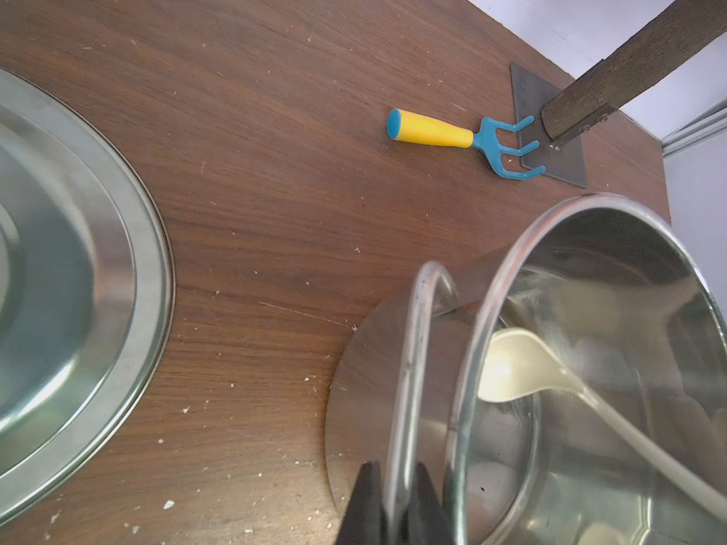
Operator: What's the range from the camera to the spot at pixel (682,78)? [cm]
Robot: 53.8 cm
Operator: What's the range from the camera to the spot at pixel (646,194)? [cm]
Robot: 57.4 cm
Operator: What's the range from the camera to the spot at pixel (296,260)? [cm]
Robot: 26.6 cm
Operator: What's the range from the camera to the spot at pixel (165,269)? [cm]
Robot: 22.3 cm
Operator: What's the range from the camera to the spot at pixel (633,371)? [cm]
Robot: 23.1 cm
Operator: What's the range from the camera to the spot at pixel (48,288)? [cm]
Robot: 19.5 cm
